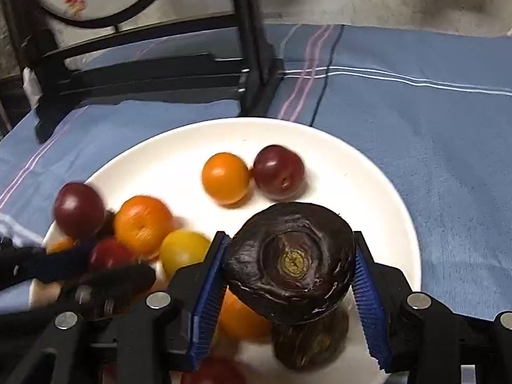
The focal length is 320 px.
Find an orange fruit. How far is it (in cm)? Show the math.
Pixel: (225, 176)
Edge pixels: (225, 152), (225, 205)
Size in the image = 205 - 152 = 53 px
Physical size ≈ 3.8 cm
Depth = focal length × physical size / size in the image = 320 × 3.8 / 53 = 22.9 cm
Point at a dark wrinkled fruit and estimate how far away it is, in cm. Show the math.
Pixel: (289, 263)
Edge pixels: (244, 224), (342, 297)
Size in the image = √((342 - 244)² + (297 - 224)²) = 122 px
Physical size ≈ 4.1 cm
Depth = focal length × physical size / size in the image = 320 × 4.1 / 122 = 10.8 cm
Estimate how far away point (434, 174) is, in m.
0.241
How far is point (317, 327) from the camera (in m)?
0.131
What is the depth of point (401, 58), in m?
0.395
